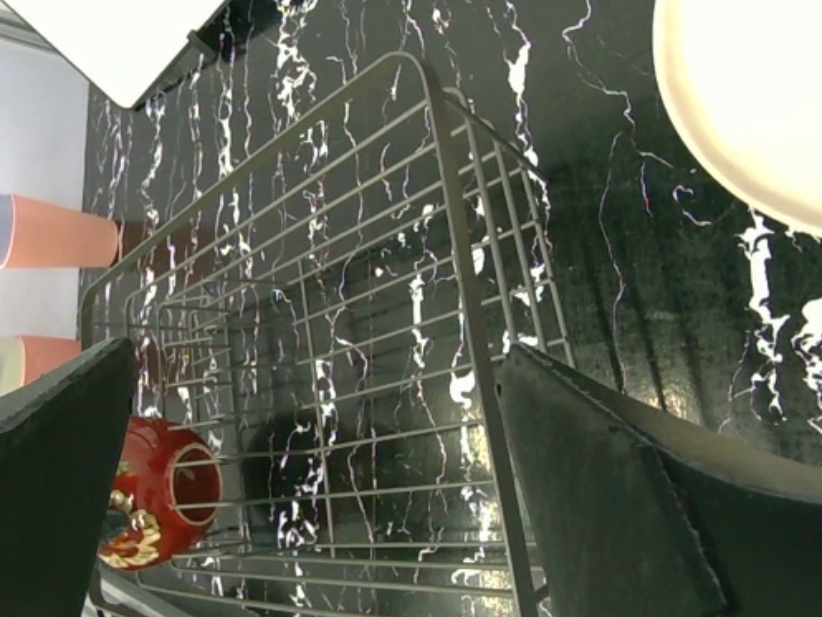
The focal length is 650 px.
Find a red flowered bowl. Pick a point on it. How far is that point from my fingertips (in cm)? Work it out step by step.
Where the fingertips would meet: at (309, 351), depth ≈ 14.9 cm
Red flowered bowl: at (169, 478), depth ≈ 46.4 cm
Forward = object depth - fingertip depth = 46.4 - 14.9 = 31.5 cm
Right of the fingertips ≈ -10.5 cm
Down from the fingertips ≈ 13.3 cm
Total distance = √(forward² + right² + down²) = √(31.5² + (-10.5)² + 13.3²) = 35.8 cm
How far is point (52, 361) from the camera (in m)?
0.730
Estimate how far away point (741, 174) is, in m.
0.250
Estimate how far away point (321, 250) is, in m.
0.492
